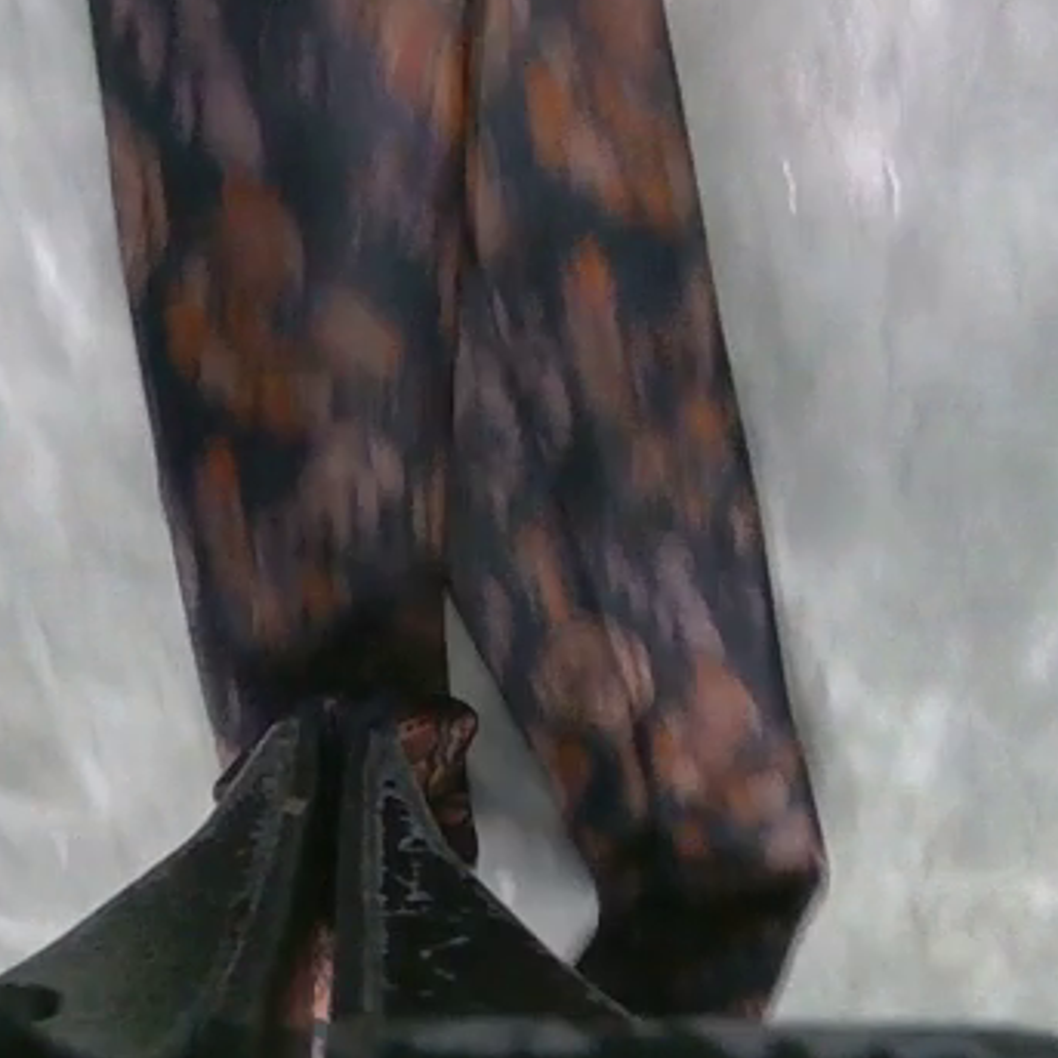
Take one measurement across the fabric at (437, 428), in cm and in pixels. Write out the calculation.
True size ≈ 6.4 cm
Opposite edges: (164, 480), (728, 374)
Size in the image = √((728 − 164)² + (480 − 374)²) = 574 px
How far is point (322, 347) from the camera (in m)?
0.139
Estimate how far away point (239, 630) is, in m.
0.160
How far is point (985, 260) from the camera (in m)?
0.139
